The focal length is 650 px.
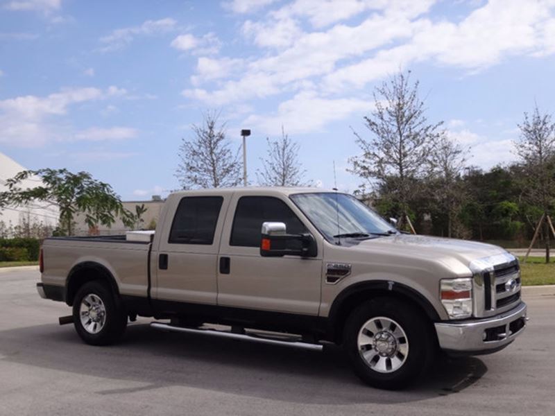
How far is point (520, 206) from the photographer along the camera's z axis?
37.4m

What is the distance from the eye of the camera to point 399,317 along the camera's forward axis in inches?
241

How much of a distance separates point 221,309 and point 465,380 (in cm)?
269

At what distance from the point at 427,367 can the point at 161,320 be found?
5.33 m

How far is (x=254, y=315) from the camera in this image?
7043 mm

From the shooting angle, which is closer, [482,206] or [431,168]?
[431,168]

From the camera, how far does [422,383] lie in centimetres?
641

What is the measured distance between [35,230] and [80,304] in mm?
26139

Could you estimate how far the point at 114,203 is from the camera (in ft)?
95.3

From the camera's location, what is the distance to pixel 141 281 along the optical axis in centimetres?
803

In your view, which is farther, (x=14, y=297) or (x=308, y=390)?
(x=14, y=297)

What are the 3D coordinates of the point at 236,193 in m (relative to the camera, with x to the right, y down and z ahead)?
(-0.47, -0.17, 7.58)

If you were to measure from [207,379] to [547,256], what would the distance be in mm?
16905

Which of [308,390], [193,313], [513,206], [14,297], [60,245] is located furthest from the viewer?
[513,206]

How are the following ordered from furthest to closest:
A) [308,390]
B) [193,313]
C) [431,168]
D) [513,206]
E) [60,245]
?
[513,206] > [431,168] > [60,245] > [193,313] > [308,390]

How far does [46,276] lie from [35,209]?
3641cm

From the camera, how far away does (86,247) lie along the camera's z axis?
868 centimetres

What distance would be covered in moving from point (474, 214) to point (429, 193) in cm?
2002

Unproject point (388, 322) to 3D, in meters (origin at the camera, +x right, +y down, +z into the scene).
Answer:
(1.06, 1.09, 6.19)

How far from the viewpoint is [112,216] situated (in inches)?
1160

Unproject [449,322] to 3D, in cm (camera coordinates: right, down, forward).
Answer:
(155, 103, 586)

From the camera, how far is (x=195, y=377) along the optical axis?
22.6 feet

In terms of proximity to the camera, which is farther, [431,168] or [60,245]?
[431,168]
